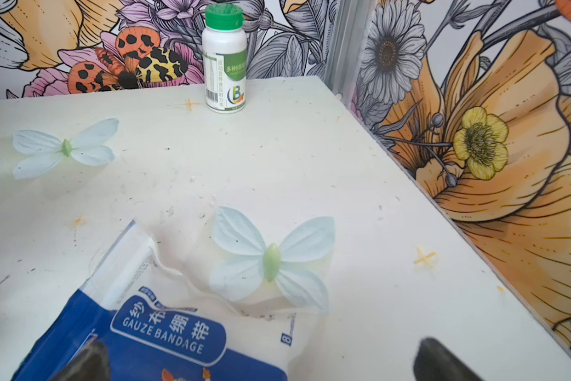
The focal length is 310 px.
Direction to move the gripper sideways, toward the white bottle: left.
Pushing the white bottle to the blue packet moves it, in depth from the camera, closer
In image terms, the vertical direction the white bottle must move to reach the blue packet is down.
